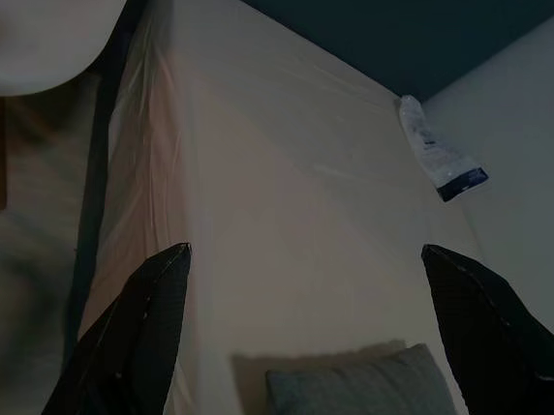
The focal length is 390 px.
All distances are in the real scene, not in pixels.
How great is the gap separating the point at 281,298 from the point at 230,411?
14.9 cm

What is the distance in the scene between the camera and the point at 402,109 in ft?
3.53

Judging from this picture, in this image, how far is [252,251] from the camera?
508mm

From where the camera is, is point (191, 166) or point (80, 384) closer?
point (80, 384)

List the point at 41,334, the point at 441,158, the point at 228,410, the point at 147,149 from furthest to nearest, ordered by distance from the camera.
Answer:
the point at 441,158, the point at 41,334, the point at 147,149, the point at 228,410

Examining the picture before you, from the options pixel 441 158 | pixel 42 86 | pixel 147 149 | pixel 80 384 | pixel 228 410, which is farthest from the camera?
pixel 441 158

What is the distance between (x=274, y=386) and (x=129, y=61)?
0.64m

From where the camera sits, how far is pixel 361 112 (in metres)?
0.93

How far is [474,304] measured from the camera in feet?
0.28

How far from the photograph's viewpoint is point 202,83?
619mm

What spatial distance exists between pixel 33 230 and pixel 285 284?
58.4 centimetres

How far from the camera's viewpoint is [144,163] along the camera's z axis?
21.78 inches

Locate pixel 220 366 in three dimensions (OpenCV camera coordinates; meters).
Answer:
(-0.058, 0.162, 0.405)

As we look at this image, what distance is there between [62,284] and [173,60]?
1.677 feet

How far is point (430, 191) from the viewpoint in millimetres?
963

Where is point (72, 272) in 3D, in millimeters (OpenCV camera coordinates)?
(-423, 134, 814)

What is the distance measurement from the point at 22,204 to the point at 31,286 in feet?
0.55

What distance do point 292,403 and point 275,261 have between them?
204mm

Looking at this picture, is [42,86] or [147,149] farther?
[147,149]

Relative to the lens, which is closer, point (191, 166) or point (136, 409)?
point (136, 409)

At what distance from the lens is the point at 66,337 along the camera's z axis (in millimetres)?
778

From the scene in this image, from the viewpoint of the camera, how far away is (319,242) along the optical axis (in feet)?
1.97

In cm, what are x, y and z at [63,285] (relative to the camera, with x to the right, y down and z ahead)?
(-43.5, 16.0, 80.2)
